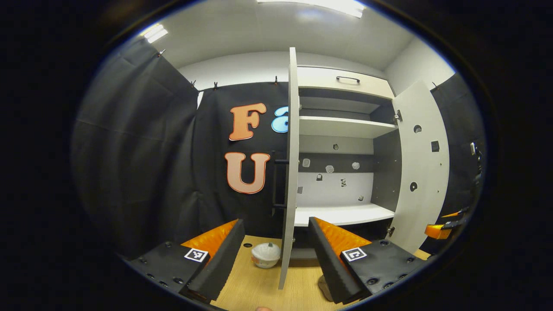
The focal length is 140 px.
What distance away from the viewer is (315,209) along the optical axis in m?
0.625

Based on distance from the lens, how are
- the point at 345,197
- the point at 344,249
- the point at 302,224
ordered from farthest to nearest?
the point at 345,197 → the point at 302,224 → the point at 344,249

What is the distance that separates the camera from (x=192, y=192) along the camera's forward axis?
3.018 ft

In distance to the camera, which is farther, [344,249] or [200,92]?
[200,92]

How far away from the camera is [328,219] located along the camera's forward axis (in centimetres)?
49.2

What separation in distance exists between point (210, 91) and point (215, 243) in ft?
4.440

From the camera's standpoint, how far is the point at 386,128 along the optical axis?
51.7 cm

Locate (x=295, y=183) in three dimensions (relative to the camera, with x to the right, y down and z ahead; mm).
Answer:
(36, 54, 238)

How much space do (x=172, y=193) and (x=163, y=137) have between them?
0.482m

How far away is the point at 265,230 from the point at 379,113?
1201mm

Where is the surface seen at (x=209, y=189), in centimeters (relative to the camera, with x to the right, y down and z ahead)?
(-48.8, 27.7, 92.4)

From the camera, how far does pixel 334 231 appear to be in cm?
9.7

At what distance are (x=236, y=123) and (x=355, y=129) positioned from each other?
78.7cm

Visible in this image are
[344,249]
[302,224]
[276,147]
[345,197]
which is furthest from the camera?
[276,147]

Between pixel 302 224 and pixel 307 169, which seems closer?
pixel 302 224

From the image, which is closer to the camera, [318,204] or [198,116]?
[318,204]

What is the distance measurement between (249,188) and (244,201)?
0.396ft

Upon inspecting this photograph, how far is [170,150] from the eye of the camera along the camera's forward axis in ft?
2.720

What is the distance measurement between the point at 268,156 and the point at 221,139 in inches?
14.66

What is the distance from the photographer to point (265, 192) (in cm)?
92.7

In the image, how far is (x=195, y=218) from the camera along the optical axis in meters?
0.877

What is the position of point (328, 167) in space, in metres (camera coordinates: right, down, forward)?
(0.293, 0.064, 0.711)

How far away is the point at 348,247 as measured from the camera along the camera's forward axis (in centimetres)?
6.7
